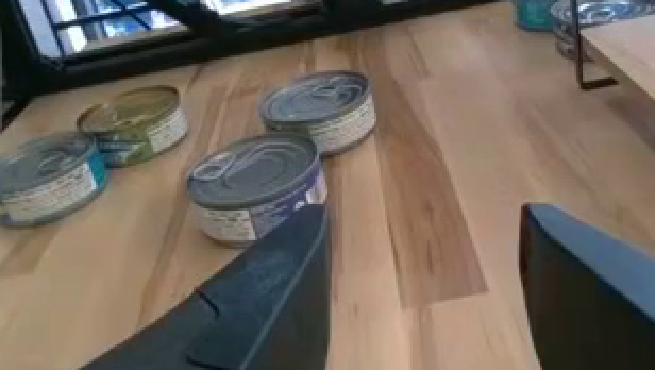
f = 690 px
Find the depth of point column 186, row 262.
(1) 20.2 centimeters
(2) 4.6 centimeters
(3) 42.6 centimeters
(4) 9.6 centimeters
3
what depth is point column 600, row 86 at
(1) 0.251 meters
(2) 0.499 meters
2
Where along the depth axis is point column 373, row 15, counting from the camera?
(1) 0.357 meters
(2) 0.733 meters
2
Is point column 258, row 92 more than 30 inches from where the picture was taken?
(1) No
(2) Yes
1
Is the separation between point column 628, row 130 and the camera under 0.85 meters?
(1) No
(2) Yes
2
